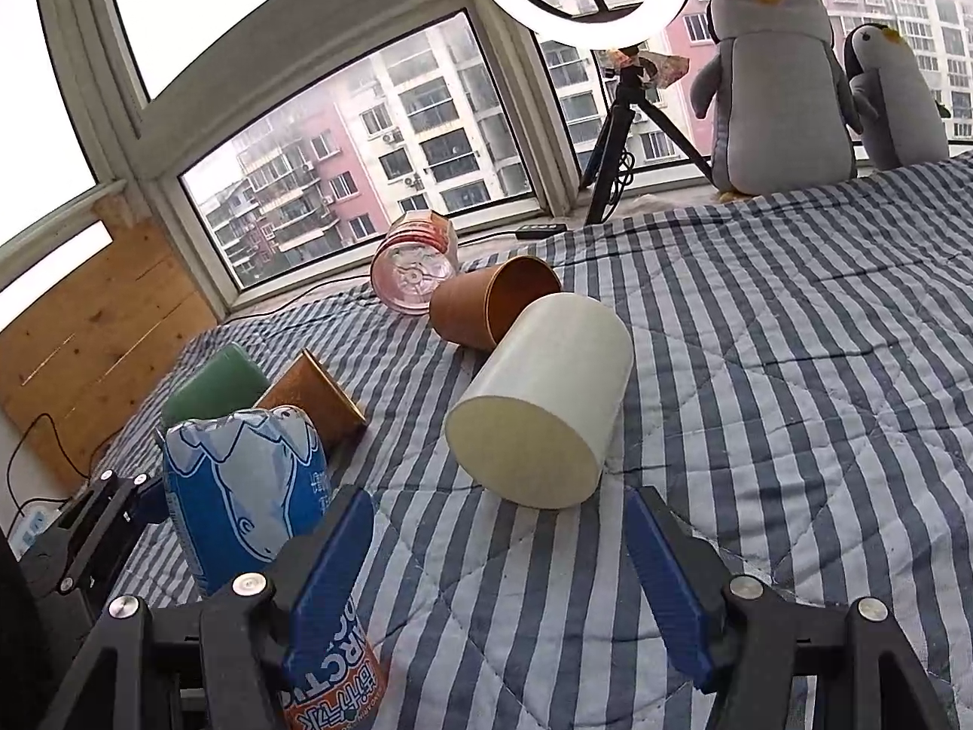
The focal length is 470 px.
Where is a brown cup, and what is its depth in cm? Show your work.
Location: (494, 300)
Endpoints: (442, 337), (534, 257)
Apparent size = sqrt((534 - 442)**2 + (337 - 257)**2) = 122 px
Real size ~ 9.1 cm
Depth = focal length * real size / apparent size = 470 * 9.1 / 122 = 35.1 cm
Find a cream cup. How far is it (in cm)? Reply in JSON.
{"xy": [540, 398], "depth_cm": 18.5}
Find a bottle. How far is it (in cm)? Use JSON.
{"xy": [242, 511], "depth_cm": 12.9}
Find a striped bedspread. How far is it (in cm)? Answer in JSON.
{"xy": [833, 451], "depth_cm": 17.8}
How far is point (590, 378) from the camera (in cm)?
20.3
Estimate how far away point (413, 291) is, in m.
0.448
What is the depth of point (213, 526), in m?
0.125
